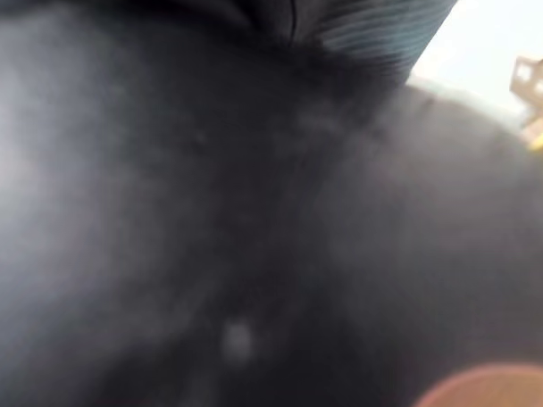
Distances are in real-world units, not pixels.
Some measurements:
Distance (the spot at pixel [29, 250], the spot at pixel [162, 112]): 5 centimeters.
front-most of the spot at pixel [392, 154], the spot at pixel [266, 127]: The spot at pixel [266, 127].
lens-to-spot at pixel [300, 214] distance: 9 centimeters.
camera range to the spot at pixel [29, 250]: 6 centimeters.
